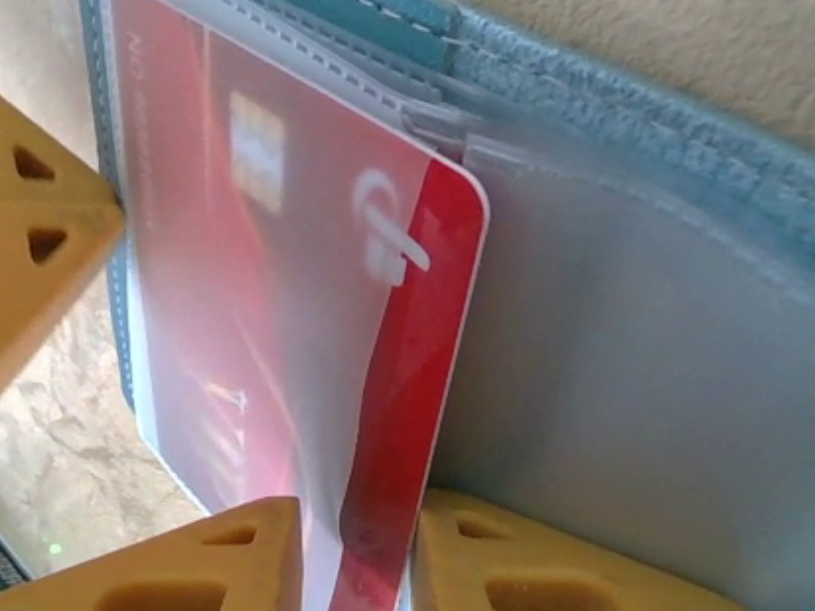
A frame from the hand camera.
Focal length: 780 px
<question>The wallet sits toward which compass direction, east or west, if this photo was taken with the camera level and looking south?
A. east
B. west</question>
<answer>B</answer>
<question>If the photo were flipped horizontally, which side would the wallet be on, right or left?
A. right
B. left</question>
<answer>B</answer>
